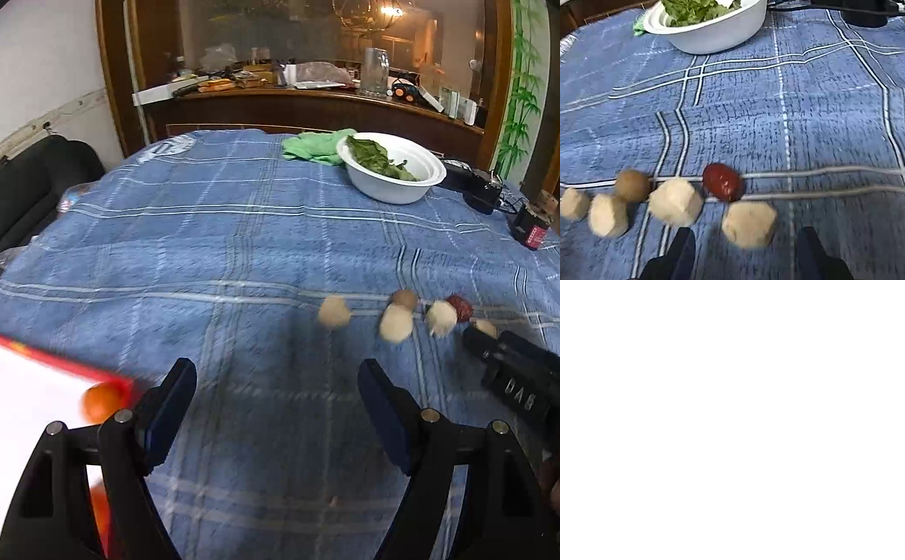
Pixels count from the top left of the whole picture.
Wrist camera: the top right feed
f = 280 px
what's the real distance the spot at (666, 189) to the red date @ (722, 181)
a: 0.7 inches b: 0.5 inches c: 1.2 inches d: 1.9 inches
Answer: c
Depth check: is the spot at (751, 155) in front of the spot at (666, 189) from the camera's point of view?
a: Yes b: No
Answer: b
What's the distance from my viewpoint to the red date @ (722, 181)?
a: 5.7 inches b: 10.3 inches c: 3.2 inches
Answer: a
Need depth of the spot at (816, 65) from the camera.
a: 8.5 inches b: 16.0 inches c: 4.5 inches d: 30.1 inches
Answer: a
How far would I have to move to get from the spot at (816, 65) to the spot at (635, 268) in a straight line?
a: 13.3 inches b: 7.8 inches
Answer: b
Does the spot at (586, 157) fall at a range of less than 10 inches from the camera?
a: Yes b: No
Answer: a
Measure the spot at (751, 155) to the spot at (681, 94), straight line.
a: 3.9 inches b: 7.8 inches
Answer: a
